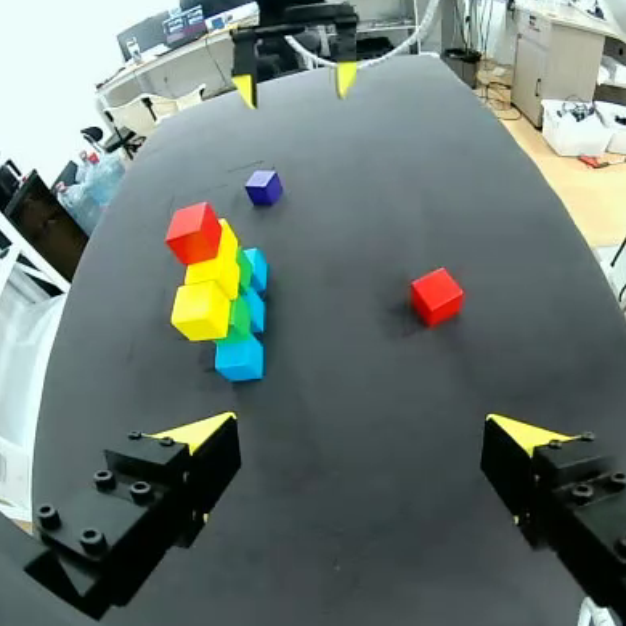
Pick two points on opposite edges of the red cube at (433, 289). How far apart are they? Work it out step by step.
Physical size ~ 3.9 cm
Endpoints: (425, 274), (448, 317)
Apparent size = sqrt((448 - 425)**2 + (317 - 274)**2) = 49 px
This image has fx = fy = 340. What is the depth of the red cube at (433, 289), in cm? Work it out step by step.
Distance from the camera = focal length * physical size / apparent size = 340 * 3.9 / 49 = 27.1 cm
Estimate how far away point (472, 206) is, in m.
0.347
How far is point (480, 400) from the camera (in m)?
0.239
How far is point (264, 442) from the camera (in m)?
0.244
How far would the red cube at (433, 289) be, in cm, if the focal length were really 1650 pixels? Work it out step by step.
Distance from the camera = focal length * physical size / apparent size = 1650 * 3.9 / 49 = 131.3 cm
